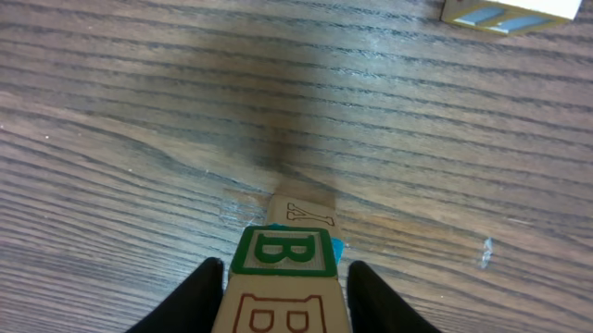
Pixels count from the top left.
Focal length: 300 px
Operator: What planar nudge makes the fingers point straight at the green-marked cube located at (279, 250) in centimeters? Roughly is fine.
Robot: left 0 cm, then up 1 cm
